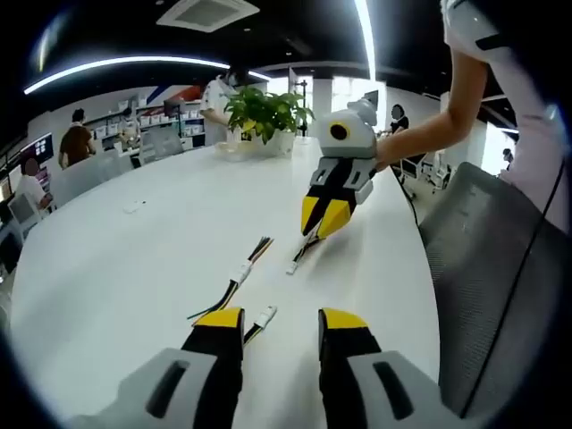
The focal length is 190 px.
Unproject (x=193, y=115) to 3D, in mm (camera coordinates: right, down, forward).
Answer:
(-2488, -2870, 4102)

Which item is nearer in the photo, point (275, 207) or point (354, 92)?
point (275, 207)

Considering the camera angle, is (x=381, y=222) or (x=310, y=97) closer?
(x=381, y=222)

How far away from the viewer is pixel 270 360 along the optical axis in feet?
0.396

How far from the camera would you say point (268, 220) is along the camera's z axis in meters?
0.316

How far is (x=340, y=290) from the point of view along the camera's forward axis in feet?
0.619

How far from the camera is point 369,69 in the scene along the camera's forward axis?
340.4cm

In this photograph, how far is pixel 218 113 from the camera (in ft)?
3.681

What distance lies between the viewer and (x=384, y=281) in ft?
0.643

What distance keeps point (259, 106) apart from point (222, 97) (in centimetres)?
78.8

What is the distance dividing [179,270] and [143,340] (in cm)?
10.3

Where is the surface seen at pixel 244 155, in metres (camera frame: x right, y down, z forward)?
(-0.171, -0.275, 0.747)

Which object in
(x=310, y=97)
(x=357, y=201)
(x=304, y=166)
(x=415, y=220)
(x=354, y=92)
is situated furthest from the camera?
(x=310, y=97)

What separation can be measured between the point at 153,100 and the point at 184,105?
48.54 inches

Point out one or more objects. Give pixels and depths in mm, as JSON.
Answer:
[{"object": "white counter", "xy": [134, 259], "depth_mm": 204}]

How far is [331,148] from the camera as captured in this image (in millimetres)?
248

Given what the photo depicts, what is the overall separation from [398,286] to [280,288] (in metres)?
0.142

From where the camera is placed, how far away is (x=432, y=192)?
298.4 centimetres
